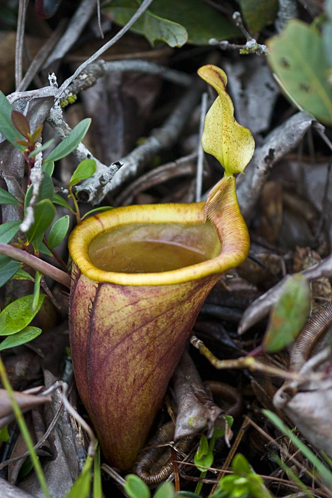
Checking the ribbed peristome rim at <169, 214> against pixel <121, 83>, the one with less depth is the ribbed peristome rim at <169, 214>.
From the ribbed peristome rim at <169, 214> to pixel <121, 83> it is 11.7 cm.
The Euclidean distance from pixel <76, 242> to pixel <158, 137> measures 12.7 cm.
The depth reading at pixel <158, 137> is 37.3 cm.
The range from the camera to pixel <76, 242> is 26.5 cm.
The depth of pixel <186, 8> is 35.5 cm.
